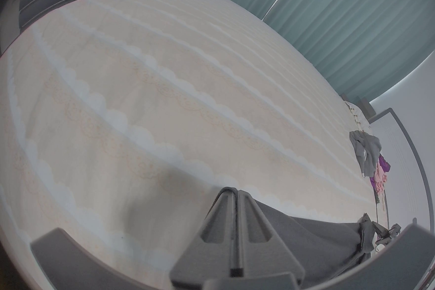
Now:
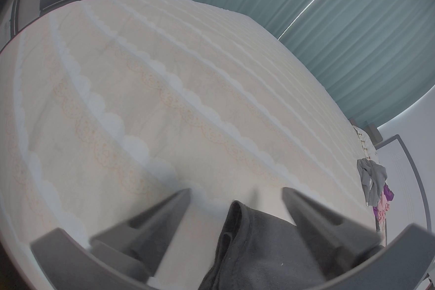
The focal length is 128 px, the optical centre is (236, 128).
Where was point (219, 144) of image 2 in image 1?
[194, 110]
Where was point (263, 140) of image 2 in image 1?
[240, 107]
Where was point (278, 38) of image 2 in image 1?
[261, 18]
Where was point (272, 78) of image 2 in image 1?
[251, 53]
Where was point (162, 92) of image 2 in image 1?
[139, 71]
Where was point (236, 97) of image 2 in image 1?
[211, 70]
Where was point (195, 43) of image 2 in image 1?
[170, 27]
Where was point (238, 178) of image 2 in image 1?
[215, 140]
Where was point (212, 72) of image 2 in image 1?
[187, 50]
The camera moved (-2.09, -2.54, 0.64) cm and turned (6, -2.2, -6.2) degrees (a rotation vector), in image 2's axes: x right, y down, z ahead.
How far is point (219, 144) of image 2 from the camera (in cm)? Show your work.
In image 1: (194, 110)
Lens distortion: small
With the camera's turn undone = (194, 110) rotated by (-6, 2.2, 6.2) degrees = (201, 120)
Shift in y = 120 − 144 = -24 px
Pixels from centre = 120 − 128 = -8 px
Depth = (focal length × move down − pixels from centre × move ahead) ÷ shift = (128 × (-2.54) − (-8) × 0.64) ÷ (-24) = (-325.12 − (-5.12)) ÷ (-24) = -320 ÷ (-24) = 13.3 cm
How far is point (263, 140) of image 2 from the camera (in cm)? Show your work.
In image 1: (240, 107)
Lens distortion: small
With the camera's turn undone = (240, 107) rotated by (-6, 2.2, 6.2) degrees = (246, 121)
Shift in y = 121 − 140 = -19 px
Pixels from centre = 121 − 128 = -7 px
Depth = (focal length × move down − pixels from centre × move ahead) ÷ shift = (128 × (-2.54) − (-7) × 0.64) ÷ (-19) = (-325.12 − (-4.48)) ÷ (-19) = -320.64 ÷ (-19) = 16.9 cm
